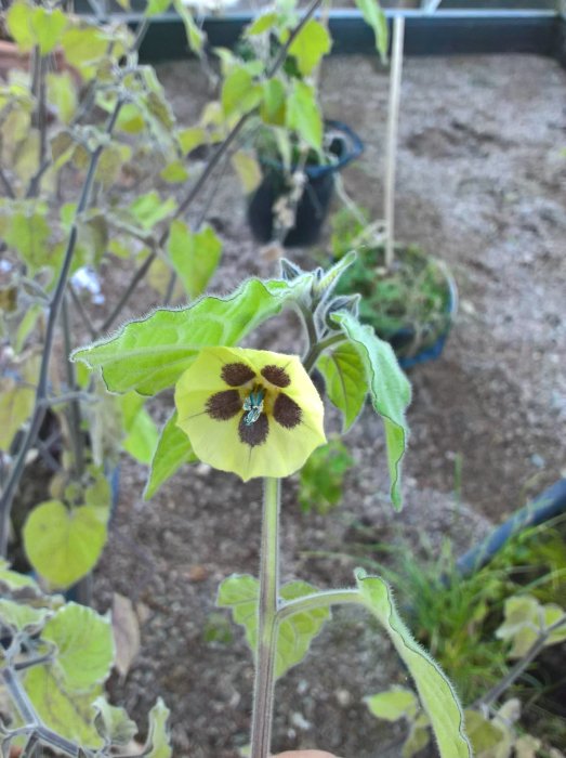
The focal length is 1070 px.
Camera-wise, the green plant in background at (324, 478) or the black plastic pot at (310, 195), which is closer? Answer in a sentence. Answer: Weighing the green plant in background at (324, 478) against the black plastic pot at (310, 195) for camera distance, the nearer is the green plant in background.
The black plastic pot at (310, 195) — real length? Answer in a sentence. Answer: The span of the black plastic pot at (310, 195) along its longest direction is 0.23 metres.
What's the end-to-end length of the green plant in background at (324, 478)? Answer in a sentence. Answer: The longest visible dimension of the green plant in background at (324, 478) is 0.10 metres.
